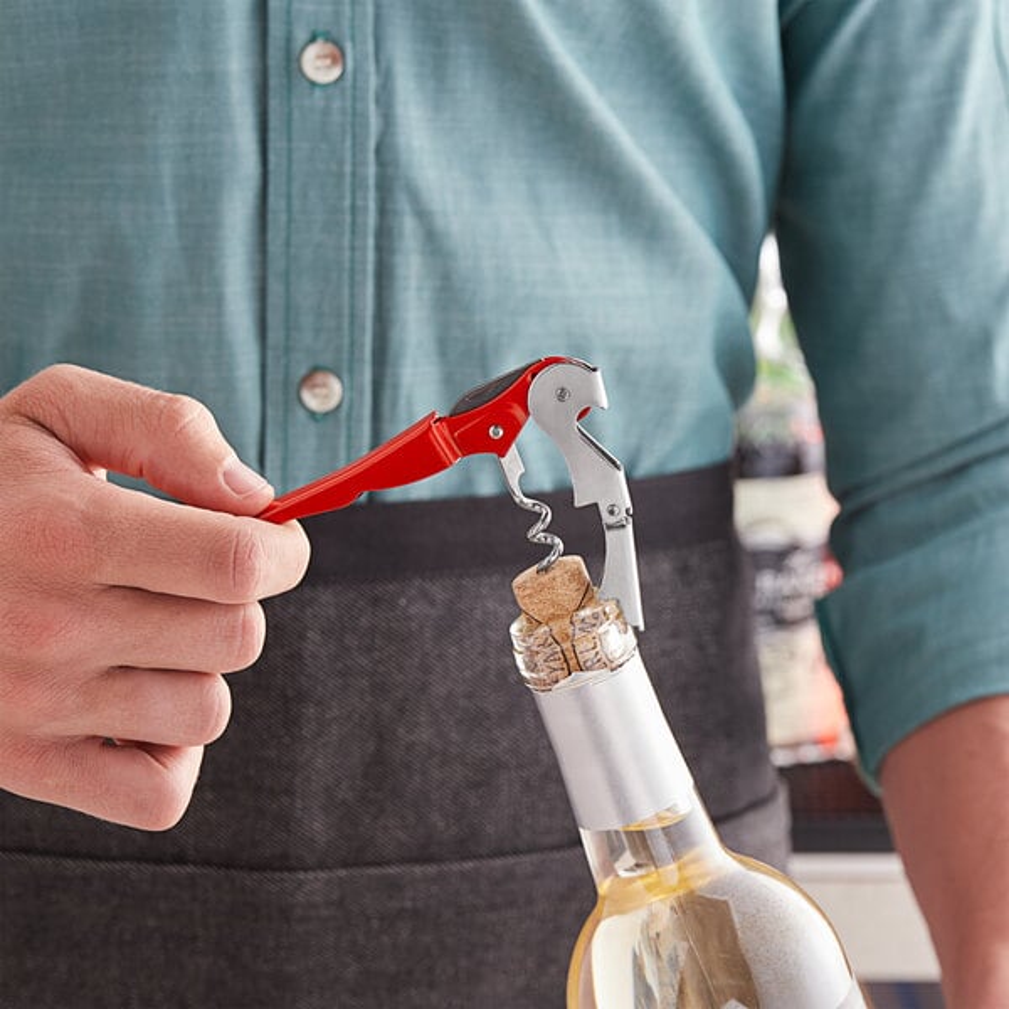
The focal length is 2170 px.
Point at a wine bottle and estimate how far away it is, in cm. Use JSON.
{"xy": [656, 836], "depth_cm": 63.3}
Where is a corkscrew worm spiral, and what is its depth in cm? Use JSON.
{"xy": [542, 532], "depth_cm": 68.4}
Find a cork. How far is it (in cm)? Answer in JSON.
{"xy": [554, 591], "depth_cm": 60.4}
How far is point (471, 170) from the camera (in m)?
0.895
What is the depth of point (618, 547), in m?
0.614
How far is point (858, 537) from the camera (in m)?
0.980
